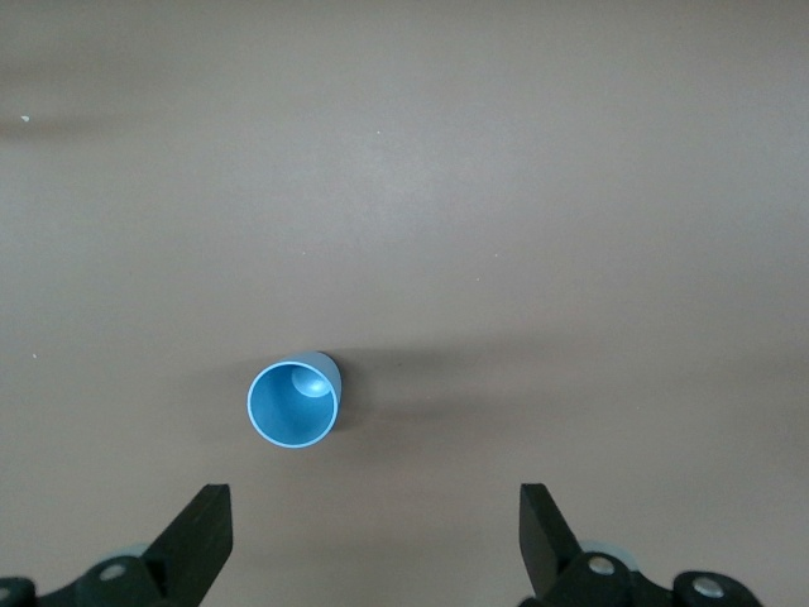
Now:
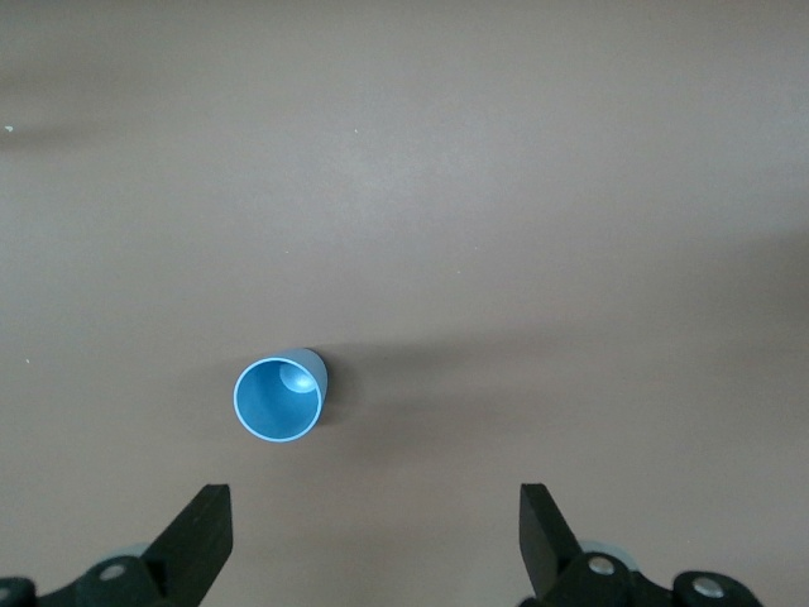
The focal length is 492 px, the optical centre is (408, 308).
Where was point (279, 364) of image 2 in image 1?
[293, 368]
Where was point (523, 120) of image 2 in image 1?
[548, 127]
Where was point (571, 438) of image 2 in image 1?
[586, 450]
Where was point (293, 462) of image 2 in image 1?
[303, 467]
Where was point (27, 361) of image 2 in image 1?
[33, 357]
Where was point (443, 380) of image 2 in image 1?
[458, 387]
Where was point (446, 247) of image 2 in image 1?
[466, 253]
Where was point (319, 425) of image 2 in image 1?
[332, 431]
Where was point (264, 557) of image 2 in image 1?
[270, 563]
